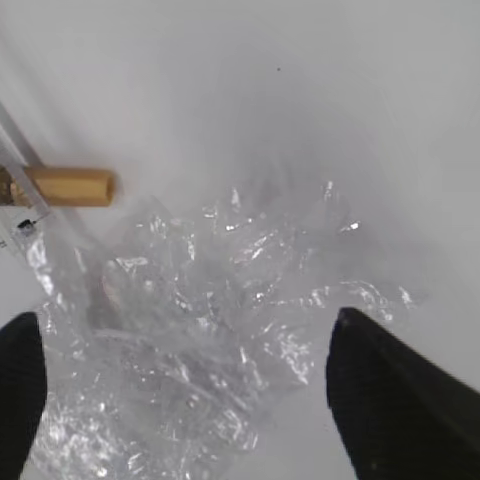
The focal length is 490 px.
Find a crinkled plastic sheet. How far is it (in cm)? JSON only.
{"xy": [178, 327], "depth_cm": 19.0}
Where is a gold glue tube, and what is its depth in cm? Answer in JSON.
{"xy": [64, 187], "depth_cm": 17.2}
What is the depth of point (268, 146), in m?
0.174
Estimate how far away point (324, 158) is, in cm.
17.3
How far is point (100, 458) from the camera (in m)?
0.204
